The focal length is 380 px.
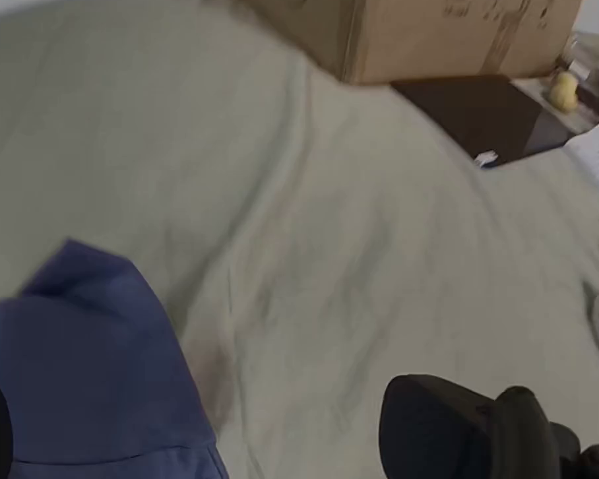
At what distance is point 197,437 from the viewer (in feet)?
0.573

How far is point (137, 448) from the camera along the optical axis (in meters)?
0.162

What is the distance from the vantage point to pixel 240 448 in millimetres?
178

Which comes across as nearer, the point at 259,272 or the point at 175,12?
the point at 259,272

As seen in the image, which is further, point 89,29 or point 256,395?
point 89,29

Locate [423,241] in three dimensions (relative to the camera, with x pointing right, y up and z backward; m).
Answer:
(0.098, -0.002, -0.288)

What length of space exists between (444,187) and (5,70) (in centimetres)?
56.2

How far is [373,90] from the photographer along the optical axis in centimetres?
42.3

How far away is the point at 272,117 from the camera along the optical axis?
35.5cm

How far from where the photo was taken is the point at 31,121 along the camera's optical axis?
305 mm

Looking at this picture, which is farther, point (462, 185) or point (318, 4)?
point (318, 4)

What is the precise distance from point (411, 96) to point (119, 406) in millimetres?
432

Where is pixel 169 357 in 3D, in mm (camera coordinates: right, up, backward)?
(-69, -67, -194)

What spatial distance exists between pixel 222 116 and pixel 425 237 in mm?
215

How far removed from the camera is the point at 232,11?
1.768 feet

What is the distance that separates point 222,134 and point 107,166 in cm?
10.7

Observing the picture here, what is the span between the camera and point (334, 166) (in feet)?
1.055

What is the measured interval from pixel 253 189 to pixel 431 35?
1.048 feet

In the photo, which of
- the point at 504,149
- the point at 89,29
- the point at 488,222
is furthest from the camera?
the point at 89,29

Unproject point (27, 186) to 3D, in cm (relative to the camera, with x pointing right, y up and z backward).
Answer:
(-22.4, 4.3, -25.2)

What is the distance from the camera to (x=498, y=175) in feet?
1.181

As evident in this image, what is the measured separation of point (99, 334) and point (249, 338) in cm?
8.8

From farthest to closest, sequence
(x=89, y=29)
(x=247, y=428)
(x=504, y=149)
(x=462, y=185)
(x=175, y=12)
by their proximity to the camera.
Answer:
1. (x=175, y=12)
2. (x=89, y=29)
3. (x=504, y=149)
4. (x=462, y=185)
5. (x=247, y=428)
